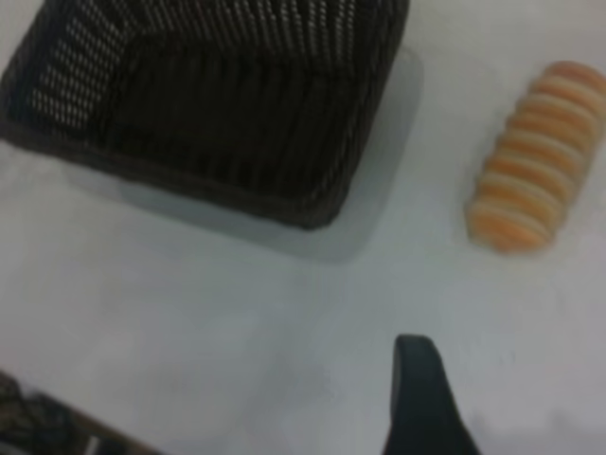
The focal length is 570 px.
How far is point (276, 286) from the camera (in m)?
0.45
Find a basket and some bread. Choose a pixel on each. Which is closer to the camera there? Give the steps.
Basket: at (218, 104), depth ≈ 50.4 cm
Bread: at (530, 156), depth ≈ 38.8 cm
Compare the depths: 38.8 < 50.4
Answer: bread
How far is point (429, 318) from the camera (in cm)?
41.1
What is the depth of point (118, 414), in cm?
45.3
